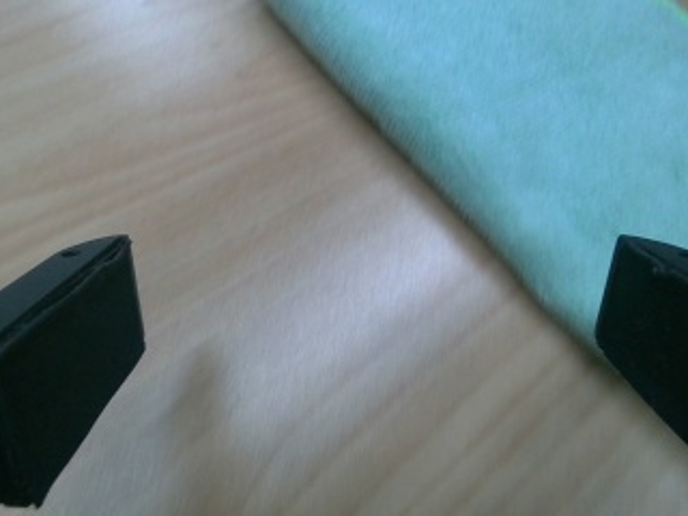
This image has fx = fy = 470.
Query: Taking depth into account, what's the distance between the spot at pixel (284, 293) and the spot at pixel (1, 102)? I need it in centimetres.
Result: It comes to 12.1 cm.
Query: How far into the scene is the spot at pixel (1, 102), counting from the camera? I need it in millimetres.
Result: Roughly 155 mm from the viewpoint.
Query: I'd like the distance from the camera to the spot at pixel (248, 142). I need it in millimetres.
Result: Somewhere near 149 mm.
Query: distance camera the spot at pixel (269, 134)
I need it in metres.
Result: I'd estimate 0.151 m.
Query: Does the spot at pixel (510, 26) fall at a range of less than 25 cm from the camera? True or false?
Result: true
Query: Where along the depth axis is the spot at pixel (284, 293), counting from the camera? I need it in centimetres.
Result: The depth is 12.7 cm.
